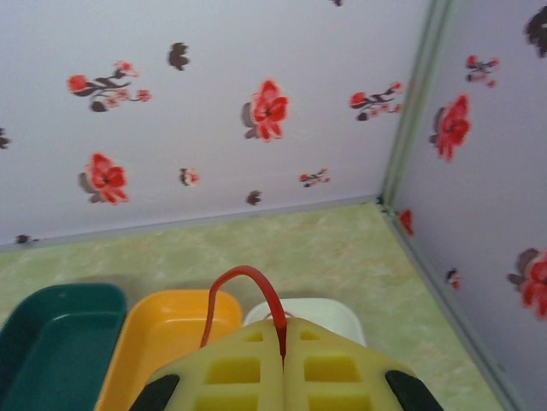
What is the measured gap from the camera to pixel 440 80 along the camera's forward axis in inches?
22.65

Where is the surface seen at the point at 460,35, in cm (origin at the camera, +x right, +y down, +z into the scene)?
(28.9, -26.7, 51.6)

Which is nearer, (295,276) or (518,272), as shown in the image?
(518,272)

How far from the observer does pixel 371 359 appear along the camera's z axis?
0.068 meters

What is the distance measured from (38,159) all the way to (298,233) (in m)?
0.497

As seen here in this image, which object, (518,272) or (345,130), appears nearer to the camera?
(518,272)

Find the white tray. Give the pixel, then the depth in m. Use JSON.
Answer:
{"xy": [338, 311], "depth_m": 0.485}

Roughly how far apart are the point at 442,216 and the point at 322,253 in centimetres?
23.5

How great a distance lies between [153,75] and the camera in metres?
0.533

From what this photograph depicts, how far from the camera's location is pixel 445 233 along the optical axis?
0.619 metres

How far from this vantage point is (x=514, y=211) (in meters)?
0.465

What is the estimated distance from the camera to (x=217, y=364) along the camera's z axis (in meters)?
0.071

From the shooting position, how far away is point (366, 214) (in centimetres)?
72.2

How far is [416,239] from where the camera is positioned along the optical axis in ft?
2.359

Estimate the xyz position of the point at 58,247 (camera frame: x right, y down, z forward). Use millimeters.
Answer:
(-429, 82, 651)

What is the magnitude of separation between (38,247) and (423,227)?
0.778 m

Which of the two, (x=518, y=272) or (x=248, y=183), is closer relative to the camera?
(x=518, y=272)

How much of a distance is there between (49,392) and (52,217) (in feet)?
1.122
